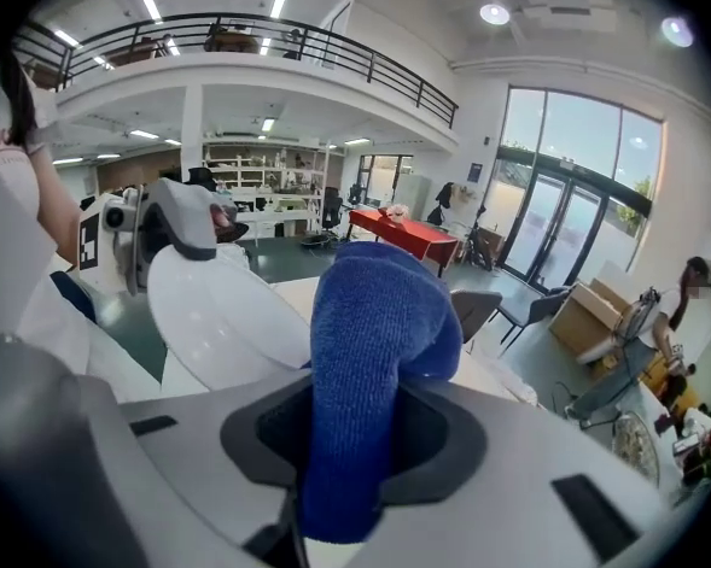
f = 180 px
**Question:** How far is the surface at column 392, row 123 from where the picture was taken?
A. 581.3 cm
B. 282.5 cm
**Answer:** B. 282.5 cm

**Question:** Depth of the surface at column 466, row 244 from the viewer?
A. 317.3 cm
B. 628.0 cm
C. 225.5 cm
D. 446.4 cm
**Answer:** A. 317.3 cm

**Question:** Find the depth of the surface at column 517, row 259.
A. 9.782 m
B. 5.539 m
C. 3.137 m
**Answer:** C. 3.137 m

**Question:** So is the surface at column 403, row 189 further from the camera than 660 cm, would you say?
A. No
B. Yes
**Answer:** A. No

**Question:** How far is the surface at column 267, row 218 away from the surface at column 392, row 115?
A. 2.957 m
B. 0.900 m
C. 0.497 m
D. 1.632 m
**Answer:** A. 2.957 m

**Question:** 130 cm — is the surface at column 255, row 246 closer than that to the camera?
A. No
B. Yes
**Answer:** A. No

